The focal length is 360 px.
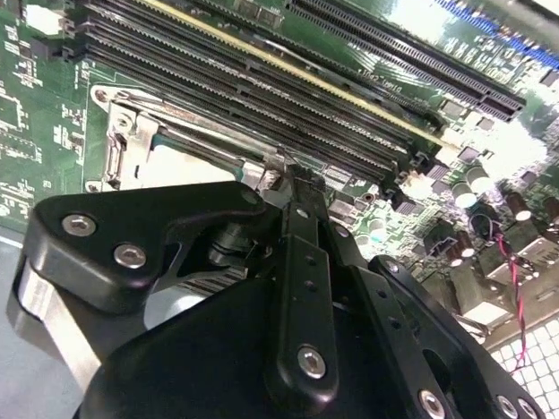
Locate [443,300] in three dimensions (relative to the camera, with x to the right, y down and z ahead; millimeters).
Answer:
(83, 46, 179)

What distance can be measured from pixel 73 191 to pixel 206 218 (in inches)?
5.19

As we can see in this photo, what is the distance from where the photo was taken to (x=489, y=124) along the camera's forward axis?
13.7 centimetres

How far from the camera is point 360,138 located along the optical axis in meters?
0.144

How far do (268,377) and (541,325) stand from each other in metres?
0.150

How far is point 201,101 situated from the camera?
0.143m

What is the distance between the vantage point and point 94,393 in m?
0.051

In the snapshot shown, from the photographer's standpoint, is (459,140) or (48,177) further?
(48,177)

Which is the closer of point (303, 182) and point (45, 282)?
point (45, 282)

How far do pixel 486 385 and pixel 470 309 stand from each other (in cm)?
9.9

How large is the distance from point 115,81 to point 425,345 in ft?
0.487

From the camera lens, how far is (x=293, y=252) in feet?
0.297

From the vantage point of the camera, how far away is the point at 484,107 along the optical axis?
12.4 centimetres

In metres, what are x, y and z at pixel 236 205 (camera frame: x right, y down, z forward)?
(-0.013, -0.001, 0.103)

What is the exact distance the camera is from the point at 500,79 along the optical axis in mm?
127

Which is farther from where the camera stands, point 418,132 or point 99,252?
point 418,132

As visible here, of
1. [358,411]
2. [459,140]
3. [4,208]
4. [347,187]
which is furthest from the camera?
[4,208]

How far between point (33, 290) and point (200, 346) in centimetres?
3.7

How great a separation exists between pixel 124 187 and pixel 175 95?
0.058 meters

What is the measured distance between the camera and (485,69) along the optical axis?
0.411 ft

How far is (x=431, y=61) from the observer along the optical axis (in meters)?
0.116

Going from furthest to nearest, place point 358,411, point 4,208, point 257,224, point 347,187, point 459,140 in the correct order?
point 4,208
point 347,187
point 459,140
point 257,224
point 358,411

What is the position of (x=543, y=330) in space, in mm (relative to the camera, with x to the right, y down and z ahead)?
(114, 52, 153)
